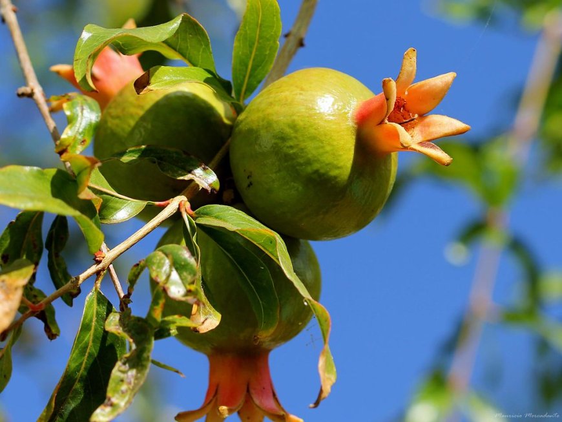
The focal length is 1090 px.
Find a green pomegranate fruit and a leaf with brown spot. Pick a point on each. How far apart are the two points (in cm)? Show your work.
Green pomegranate fruit: pixel (333, 147), depth ≈ 41.5 cm
Leaf with brown spot: pixel (57, 258), depth ≈ 44.2 cm
Gap in the image plane ≈ 11.8 cm
Depth gap = 44.2 − 41.5 = 2.7 cm
Total distance = √(gap in the image plane² + depth gap²) = √(11.8² + 2.7²) = 12.1 cm
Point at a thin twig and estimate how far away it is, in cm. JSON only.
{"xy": [114, 276], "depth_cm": 40.7}
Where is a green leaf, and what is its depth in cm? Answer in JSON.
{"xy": [285, 265], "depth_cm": 37.6}
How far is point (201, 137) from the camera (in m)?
0.461
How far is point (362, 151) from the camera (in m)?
0.422
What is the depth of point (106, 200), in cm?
40.9
